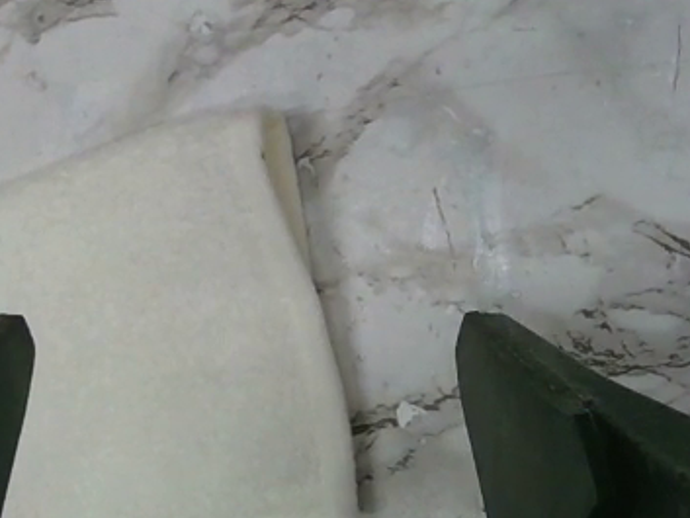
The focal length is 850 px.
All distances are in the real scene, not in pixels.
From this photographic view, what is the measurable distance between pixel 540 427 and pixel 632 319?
0.511ft

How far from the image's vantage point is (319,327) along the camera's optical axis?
285 millimetres

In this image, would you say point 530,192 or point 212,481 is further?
point 212,481

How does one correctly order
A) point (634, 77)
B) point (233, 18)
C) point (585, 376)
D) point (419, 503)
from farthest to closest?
1. point (233, 18)
2. point (419, 503)
3. point (634, 77)
4. point (585, 376)

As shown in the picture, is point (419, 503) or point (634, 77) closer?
point (634, 77)

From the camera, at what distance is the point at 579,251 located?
258mm

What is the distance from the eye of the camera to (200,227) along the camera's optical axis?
0.312m

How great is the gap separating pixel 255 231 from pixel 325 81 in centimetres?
5.8

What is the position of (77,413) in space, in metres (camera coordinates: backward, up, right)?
(-0.340, -0.063, -0.109)

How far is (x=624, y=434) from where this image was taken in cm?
9.2

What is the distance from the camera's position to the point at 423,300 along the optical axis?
279 mm

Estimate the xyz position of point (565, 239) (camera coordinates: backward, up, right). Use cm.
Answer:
(-26.0, 0.6, 6.6)

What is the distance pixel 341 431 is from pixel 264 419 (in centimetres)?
2.9

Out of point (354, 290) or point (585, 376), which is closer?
point (585, 376)

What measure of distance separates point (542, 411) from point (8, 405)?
0.082m

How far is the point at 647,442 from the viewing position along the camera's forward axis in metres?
0.091

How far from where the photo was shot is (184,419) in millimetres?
318

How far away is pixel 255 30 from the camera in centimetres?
30.5

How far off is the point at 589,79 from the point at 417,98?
5.4 cm

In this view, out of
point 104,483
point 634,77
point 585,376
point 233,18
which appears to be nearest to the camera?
point 585,376

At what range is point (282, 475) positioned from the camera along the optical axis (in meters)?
0.295

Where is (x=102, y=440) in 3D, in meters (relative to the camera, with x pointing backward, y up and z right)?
(-0.334, -0.072, -0.097)
